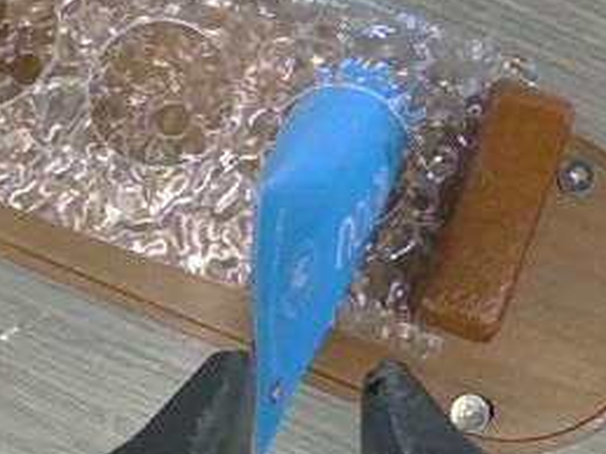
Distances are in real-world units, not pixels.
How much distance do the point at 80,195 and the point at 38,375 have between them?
11.3cm

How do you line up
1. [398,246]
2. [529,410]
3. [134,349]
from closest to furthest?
[398,246] → [529,410] → [134,349]

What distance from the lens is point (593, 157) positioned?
306mm

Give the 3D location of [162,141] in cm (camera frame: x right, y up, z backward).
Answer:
(-3.3, 2.0, -24.2)

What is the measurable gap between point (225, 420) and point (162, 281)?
0.696 feet

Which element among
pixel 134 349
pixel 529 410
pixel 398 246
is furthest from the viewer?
pixel 134 349

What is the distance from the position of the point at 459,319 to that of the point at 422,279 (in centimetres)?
1.3

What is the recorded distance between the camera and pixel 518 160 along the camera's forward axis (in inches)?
8.98

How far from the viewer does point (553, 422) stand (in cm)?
30.2

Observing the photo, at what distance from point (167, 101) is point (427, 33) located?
0.208ft

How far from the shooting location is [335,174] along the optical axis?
0.576 feet

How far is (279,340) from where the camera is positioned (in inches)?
5.96

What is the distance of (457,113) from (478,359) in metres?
0.096

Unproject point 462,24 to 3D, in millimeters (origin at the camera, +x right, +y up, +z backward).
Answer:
(52, 66, -335)

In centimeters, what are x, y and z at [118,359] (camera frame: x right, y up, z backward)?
(-6.1, -4.4, -33.3)

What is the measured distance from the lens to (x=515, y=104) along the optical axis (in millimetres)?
230

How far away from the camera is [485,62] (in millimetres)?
237

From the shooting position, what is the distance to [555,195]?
30.6 centimetres

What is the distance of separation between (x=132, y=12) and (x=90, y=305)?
0.403 ft

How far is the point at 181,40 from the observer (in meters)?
0.242

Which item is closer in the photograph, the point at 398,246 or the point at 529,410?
the point at 398,246
